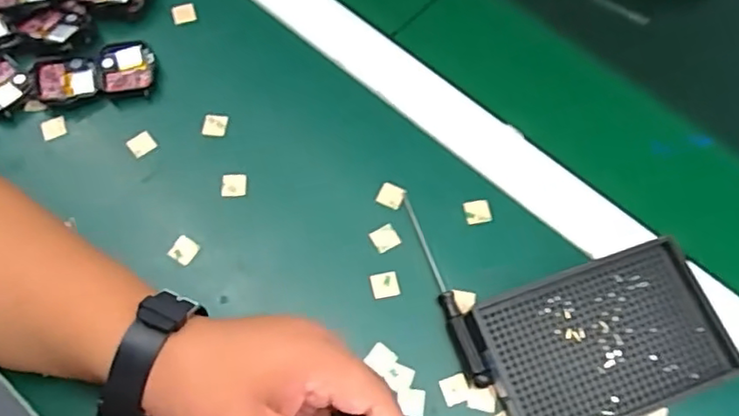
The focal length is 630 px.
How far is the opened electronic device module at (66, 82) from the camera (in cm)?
44.3
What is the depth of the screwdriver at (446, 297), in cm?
39.0
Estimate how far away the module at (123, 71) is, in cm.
44.7
